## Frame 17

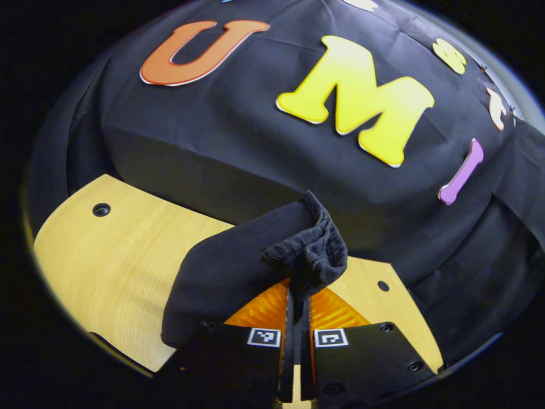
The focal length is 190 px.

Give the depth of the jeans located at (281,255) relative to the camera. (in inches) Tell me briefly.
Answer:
Maybe 4.9 inches.
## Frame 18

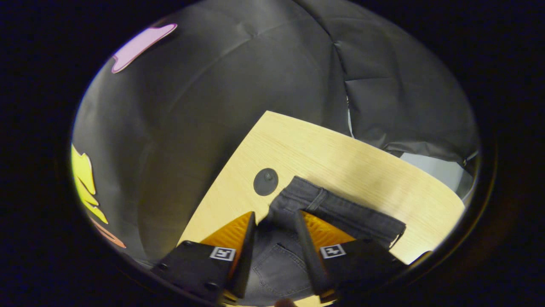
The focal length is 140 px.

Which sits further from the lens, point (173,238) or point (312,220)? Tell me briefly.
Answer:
The more distant is point (173,238).
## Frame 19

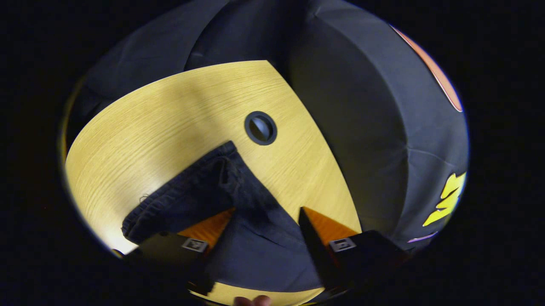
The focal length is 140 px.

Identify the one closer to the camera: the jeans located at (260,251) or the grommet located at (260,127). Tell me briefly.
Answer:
Closer: the jeans
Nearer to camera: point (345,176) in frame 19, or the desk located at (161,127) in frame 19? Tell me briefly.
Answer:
The desk located at (161,127) in frame 19 is nearer.
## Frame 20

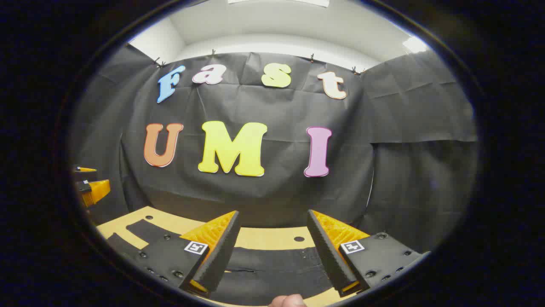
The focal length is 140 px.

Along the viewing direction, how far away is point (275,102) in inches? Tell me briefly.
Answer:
Its depth is about 29.3 inches.
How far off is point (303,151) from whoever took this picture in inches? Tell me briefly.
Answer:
27.9 inches.
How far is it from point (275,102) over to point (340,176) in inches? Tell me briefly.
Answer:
Around 24.9 inches, point to point.
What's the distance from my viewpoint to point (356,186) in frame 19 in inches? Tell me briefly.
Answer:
I'd estimate 12.9 inches.
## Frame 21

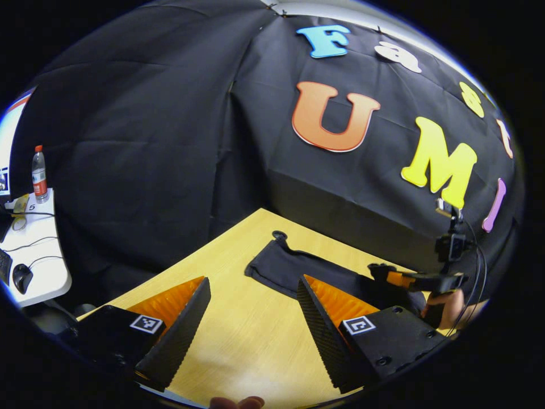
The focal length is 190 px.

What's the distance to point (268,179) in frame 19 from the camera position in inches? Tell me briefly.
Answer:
It's roughly 6.8 inches from the lens.
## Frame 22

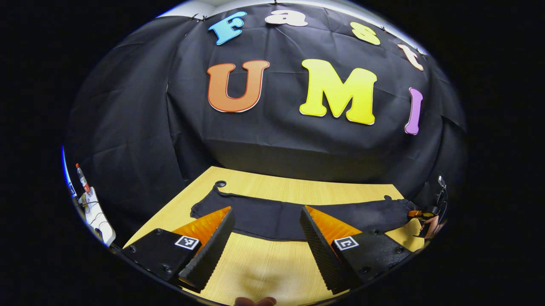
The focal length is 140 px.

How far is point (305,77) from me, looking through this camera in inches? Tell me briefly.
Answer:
Point (305,77) sits about 17.8 inches away.
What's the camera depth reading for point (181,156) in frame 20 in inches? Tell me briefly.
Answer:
About 24.6 inches from the camera.
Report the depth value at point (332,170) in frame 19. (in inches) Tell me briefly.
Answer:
About 11.4 inches from the camera.
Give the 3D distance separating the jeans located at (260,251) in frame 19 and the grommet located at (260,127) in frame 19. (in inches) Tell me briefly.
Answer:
It's about 7.2 inches.
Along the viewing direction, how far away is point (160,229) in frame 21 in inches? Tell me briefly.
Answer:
Estimated at 25.9 inches.
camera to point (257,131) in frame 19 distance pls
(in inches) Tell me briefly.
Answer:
About 7.1 inches from the camera.
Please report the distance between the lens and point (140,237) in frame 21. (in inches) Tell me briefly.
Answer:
Maybe 23.7 inches.
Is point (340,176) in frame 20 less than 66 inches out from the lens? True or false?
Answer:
True.
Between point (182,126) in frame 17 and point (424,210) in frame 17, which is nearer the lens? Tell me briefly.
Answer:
Point (182,126) in frame 17, by the look of it.
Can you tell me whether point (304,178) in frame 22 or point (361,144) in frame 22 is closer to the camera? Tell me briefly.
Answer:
Point (361,144) in frame 22, by the look of it.
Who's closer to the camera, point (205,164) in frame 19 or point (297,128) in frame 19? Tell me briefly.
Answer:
Going with point (205,164) in frame 19.
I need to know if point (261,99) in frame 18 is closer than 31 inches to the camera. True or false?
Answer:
True.
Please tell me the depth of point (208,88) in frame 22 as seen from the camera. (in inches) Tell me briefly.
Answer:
The camera is 21.0 inches from point (208,88) in frame 22.
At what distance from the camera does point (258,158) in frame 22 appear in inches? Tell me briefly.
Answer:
The camera is 24.9 inches from point (258,158) in frame 22.
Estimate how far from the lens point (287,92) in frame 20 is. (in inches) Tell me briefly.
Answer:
I'd say 30.0 inches.
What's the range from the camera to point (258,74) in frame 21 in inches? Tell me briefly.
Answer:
Depth: 21.7 inches.
